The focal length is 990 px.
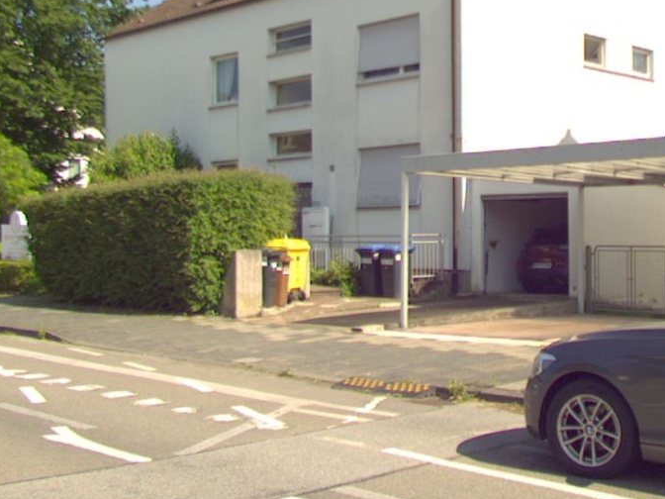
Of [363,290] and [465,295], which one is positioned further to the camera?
[363,290]

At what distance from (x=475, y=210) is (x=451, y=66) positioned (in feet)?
10.2

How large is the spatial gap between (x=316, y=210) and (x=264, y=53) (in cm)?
487

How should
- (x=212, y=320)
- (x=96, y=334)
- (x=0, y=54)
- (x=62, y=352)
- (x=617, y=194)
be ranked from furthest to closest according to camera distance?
(x=0, y=54) > (x=617, y=194) > (x=212, y=320) > (x=96, y=334) > (x=62, y=352)

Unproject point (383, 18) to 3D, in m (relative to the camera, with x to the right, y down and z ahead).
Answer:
(1.25, -5.32, 23.20)

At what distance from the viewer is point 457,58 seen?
21316mm

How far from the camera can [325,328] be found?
43.7 ft

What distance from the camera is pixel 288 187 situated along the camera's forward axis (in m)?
19.7

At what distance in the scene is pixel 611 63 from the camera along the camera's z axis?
2513cm

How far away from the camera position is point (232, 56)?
93.2 ft

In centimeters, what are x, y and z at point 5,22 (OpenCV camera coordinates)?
(-1272, -876, 4062)

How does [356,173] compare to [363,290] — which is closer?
[363,290]

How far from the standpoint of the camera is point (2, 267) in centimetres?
2471

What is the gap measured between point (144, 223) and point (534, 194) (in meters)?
9.36

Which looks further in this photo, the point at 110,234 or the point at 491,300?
the point at 110,234

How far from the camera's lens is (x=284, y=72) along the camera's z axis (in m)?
26.9

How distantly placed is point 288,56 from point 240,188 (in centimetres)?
879

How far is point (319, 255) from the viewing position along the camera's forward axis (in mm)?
22518

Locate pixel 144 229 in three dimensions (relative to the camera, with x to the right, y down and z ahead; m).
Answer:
(-3.34, -0.37, 18.56)

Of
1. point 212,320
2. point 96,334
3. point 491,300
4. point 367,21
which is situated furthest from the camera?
point 367,21

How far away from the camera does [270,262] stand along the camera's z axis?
59.4ft

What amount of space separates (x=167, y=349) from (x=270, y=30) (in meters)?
16.4

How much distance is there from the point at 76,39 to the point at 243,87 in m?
19.5
